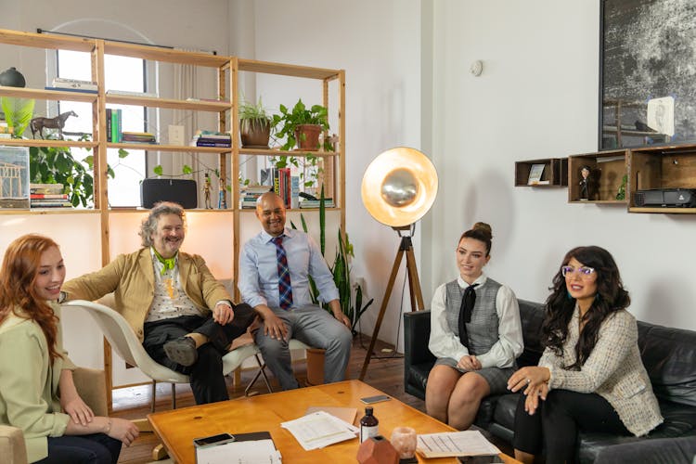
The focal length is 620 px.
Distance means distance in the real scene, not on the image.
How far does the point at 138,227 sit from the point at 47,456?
2.00 metres

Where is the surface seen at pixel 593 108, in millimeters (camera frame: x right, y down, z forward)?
(1390, -702, 3510)

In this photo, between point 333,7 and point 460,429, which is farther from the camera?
point 333,7

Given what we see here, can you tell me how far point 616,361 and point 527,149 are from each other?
1.83m

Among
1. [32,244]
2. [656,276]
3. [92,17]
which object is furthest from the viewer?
[92,17]

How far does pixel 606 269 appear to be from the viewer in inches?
103

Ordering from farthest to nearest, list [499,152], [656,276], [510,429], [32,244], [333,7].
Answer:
1. [333,7]
2. [499,152]
3. [656,276]
4. [510,429]
5. [32,244]

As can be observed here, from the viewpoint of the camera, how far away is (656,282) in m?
3.24

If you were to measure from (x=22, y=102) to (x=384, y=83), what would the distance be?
272 centimetres

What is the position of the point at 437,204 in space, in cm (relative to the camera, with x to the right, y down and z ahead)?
(69, -21, 477)

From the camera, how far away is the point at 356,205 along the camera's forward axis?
223 inches

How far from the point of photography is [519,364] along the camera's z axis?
127 inches

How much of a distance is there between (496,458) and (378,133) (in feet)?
11.9

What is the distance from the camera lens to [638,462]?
1677mm

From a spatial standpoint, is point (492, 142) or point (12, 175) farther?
point (492, 142)

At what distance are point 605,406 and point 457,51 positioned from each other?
9.49ft

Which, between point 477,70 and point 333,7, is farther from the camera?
point 333,7

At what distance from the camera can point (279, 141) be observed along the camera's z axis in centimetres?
688

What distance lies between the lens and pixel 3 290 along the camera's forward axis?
2.12 meters

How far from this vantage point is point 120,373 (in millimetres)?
3732

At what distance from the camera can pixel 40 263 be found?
2150mm

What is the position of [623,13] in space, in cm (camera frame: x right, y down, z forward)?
(144, -114, 325)

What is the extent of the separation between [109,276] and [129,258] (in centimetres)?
15
